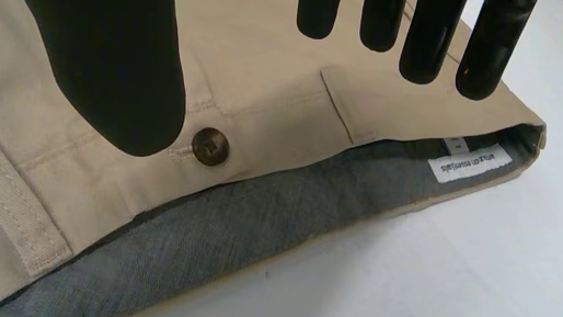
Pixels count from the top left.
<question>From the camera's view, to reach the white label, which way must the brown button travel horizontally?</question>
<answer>Right.</answer>
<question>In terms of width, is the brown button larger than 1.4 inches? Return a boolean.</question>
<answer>False</answer>
